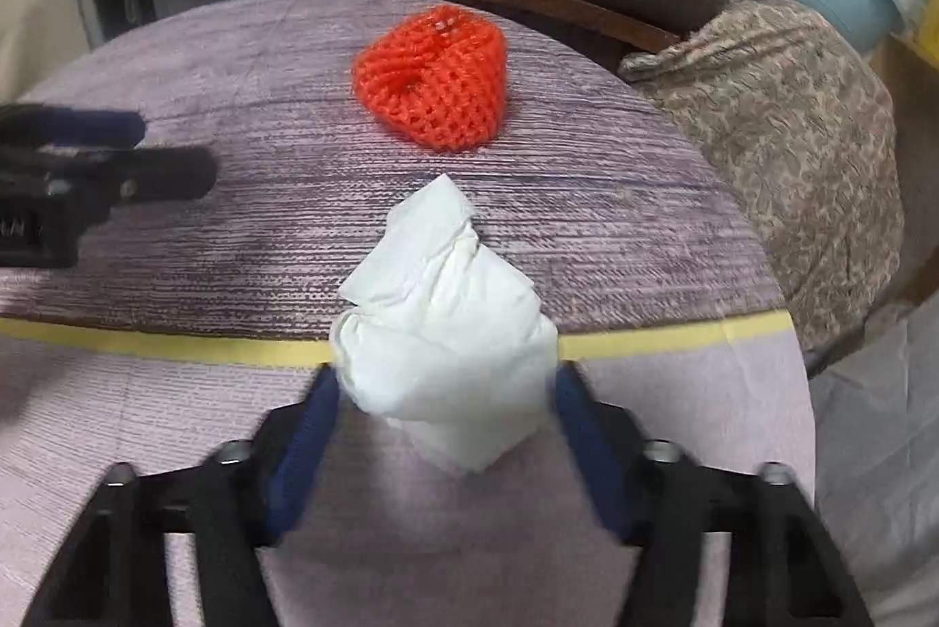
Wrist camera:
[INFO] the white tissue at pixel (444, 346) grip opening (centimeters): 7
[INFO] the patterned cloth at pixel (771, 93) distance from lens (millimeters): 389
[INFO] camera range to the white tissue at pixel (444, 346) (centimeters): 12
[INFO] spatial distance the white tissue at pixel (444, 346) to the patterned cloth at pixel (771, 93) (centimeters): 55
